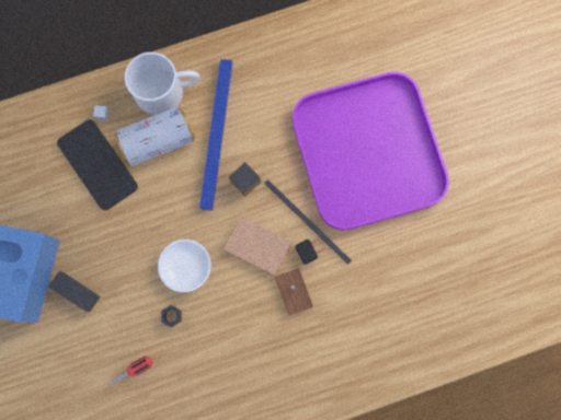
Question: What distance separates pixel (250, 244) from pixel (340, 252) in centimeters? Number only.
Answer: 15.3

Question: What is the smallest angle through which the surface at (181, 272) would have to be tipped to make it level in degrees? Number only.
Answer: 1

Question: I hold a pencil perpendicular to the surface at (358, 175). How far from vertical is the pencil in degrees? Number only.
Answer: 0

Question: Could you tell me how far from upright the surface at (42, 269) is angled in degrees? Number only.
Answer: 0

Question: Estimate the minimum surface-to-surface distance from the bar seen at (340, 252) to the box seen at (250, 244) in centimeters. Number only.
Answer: 4.0

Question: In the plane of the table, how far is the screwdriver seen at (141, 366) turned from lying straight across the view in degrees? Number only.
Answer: 30

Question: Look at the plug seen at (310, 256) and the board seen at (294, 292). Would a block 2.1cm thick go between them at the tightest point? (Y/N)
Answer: N

